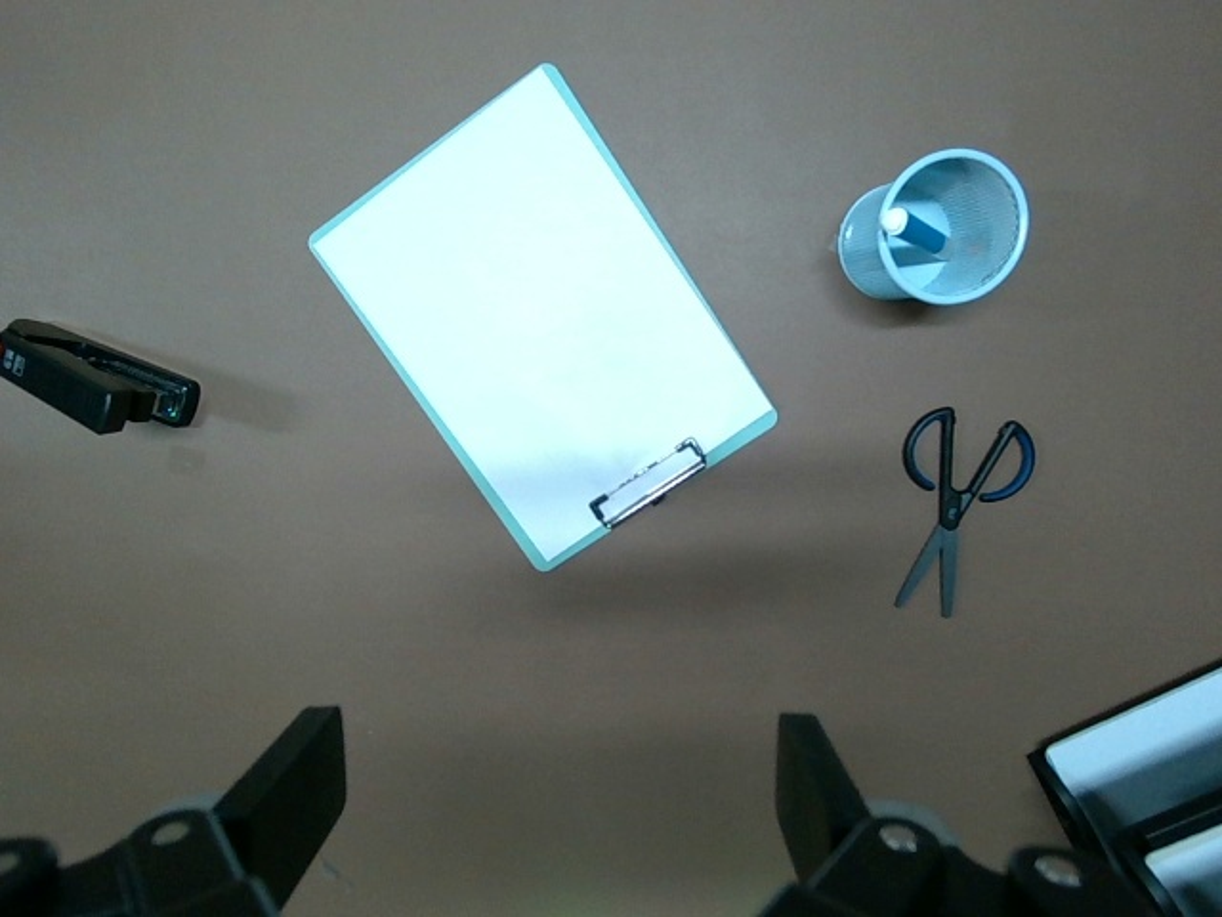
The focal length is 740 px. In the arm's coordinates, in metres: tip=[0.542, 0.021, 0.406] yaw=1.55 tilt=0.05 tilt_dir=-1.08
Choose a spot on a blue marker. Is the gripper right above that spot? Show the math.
Blue marker: at (913, 226)
Going straight down, the gripper lands at: (617, 466)
Error right in the image ≈ 0.190 m
Error up in the image ≈ 0.163 m
Image right, in the arm's axes = (cos(yaw), sin(yaw)) = (cos(1.55), sin(1.55)) = (0.021, 1.000)
Image up, in the arm's axes = (-sin(yaw), cos(yaw)) = (-1.000, 0.021)
Move = error right · image right + error up · image up = 0.190 · (0.021, 1.000) + 0.163 · (-1.000, 0.021) = (-0.159, 0.193) m
Goal = tip + move = (0.542, 0.021) + (-0.159, 0.193) = (0.383, 0.214) m
Distance to move = √((-0.159)² + 0.193²) = 0.250 m
Lined up (within 0.02 m)? 0.250 ≥ 0.02, so no
